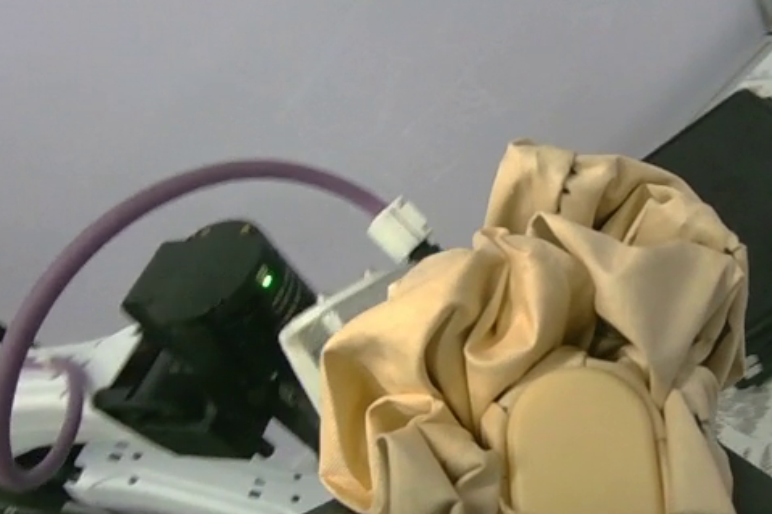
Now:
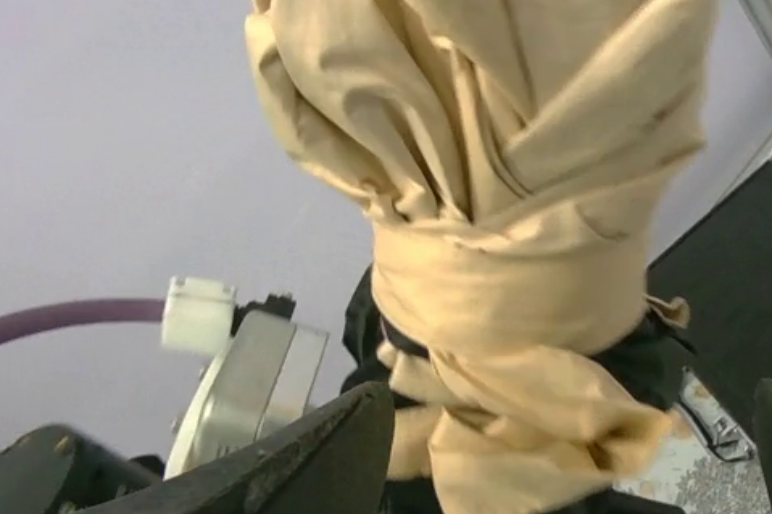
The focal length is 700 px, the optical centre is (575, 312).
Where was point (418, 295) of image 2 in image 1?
moved
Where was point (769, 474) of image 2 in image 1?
on the gripper
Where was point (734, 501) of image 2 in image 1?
hidden
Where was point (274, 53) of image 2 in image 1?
moved
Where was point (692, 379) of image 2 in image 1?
hidden
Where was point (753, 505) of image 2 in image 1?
hidden
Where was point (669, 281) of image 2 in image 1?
hidden
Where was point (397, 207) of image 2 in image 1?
moved
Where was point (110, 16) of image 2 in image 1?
out of view
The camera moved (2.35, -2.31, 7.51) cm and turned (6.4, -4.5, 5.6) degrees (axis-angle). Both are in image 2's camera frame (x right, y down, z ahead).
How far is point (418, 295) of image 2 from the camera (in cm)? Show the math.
Match in image 1: it moved, so can't triangulate
Depth ≈ 15.8 cm
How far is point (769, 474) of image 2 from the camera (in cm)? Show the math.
Match in image 1: it moves with the camera, so can't triangulate
Depth ≈ 13.8 cm
